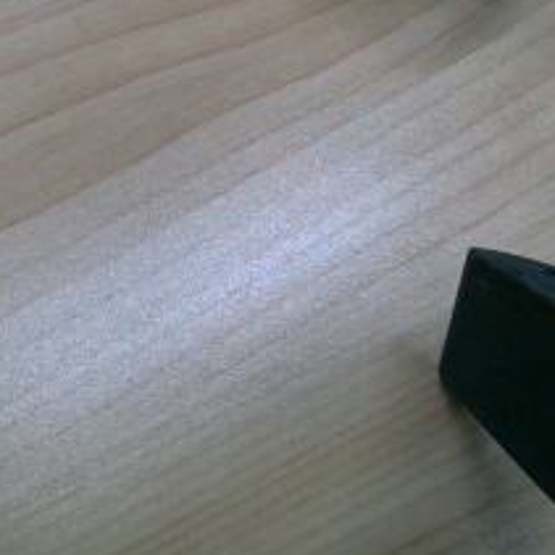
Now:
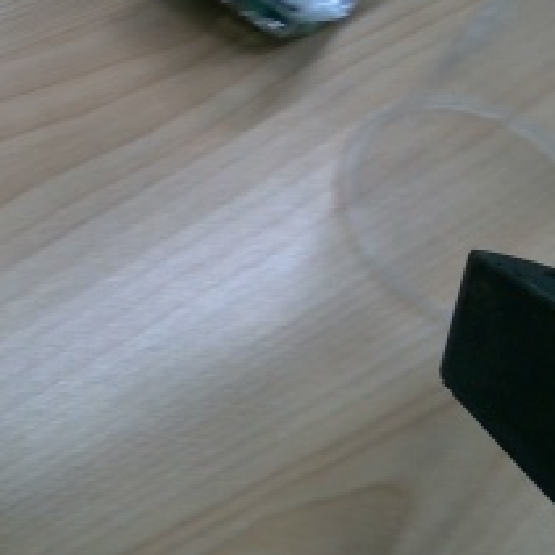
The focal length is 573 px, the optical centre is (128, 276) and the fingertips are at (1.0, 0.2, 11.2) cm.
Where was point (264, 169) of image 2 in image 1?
[475, 112]
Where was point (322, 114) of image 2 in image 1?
[540, 48]
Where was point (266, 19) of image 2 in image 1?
out of view
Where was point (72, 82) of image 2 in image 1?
[234, 6]
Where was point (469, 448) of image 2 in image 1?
out of view
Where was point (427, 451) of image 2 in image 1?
out of view
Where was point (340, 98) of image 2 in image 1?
out of view
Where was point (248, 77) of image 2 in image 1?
[444, 3]
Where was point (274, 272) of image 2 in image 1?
[496, 237]
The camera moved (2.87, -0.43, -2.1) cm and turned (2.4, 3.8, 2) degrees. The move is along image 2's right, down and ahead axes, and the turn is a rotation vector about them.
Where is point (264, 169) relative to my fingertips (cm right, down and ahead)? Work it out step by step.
Same point in image 1: (475, 112)
Lens distortion: small
Without the rotation = (475, 112) rotated by (-2.4, -3.8, -2) degrees = (416, 132)
Shift in x = 416 - 264 = 152 px
Pixels from centre = 416 - 128 = 288 px
Depth = (focal length * move right - pixels from centre * move ahead) / shift = (573 * 2.87 - 288 * (-2.1)) / 152 = (1644.51 - (-604.8)) / 152 = 2249.31 / 152 = 14.8 cm
Right of the camera = (x - centre x) * depth / focal length = (264 - 128) * 14.8 / 573 = 3.5 cm
Down from the camera = (y - centre y) * depth / focal length = (169 - 276) * 14.8 / 573 = -2.8 cm
From the fingertips = (right, down, depth) - fingertips = (3.5, -2.8, 14.8) - (1.0, 0.2, 11.2) = (2.5, -3.0, 3.6) cm
If I closed now, would that point be between the fingertips? no
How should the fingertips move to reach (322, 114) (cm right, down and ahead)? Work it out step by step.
Same point in image 1: (540, 48)
Lens distortion: small
Without the rotation = (540, 48) rotated by (-2.4, -3.8, -2) degrees = (472, 72)
Shift in x = 472 - 322 = 150 px
Pixels from centre = 472 - 128 = 344 px
Depth = (focal length * move right - pixels from centre * move ahead) / shift = (573 * 2.87 - 344 * (-2.1)) / 150 = (1644.51 - (-722.4)) / 150 = 2366.91 / 150 = 15.8 cm
Right of the camera = (x - centre x) * depth / focal length = (322 - 128) * 15.8 / 573 = 5.3 cm
Down from the camera = (y - centre y) * depth / focal length = (114 - 276) * 15.8 / 573 = -4.5 cm
From the fingertips = (right, down, depth) - fingertips = (5.3, -4.5, 15.8) - (1.0, 0.2, 11.2) = (4.3, -4.7, 4.6) cm
If I closed now, would that point be between the fingertips? no
